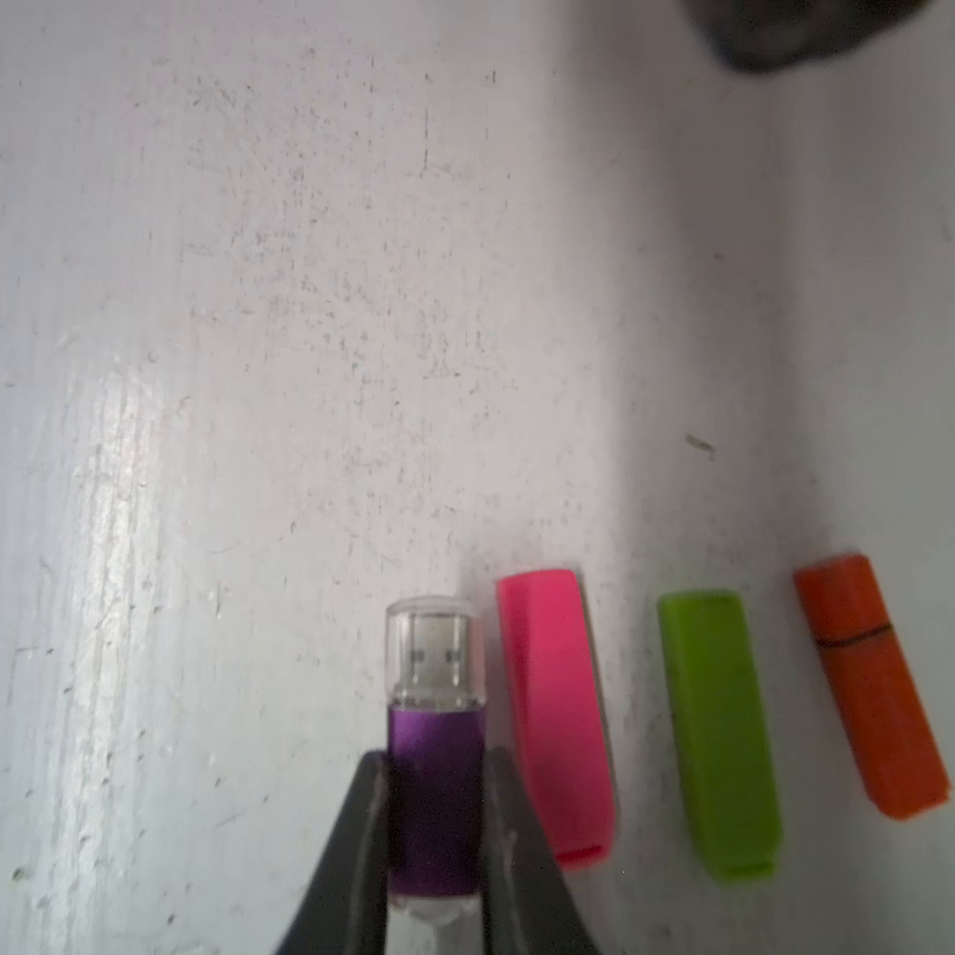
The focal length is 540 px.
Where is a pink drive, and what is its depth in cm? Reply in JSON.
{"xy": [547, 654], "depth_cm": 11.9}
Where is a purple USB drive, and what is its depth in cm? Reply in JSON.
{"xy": [436, 681], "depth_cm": 9.1}
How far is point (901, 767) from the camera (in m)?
0.124
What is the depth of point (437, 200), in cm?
14.5
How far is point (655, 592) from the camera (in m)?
0.133
